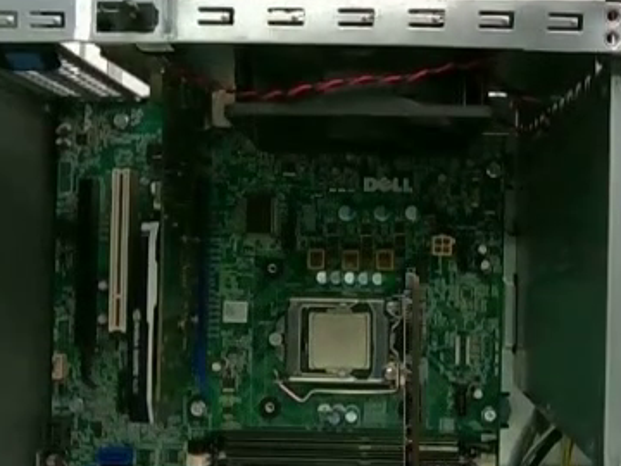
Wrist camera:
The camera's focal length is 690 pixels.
Length of the straight line joining the spot at (19, 95) and the spot at (401, 375)? Give it in cm.
Answer: Roughly 24.0 cm in a straight line.
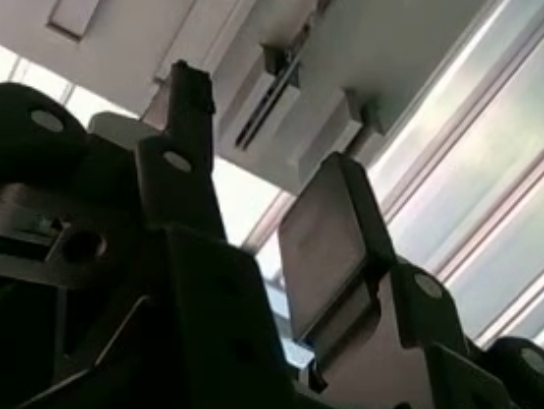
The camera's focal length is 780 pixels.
Length of the straight line joining the spot at (319, 91) and the spot at (268, 65)? Give it in cm.
Answer: Roughly 2.9 cm in a straight line.
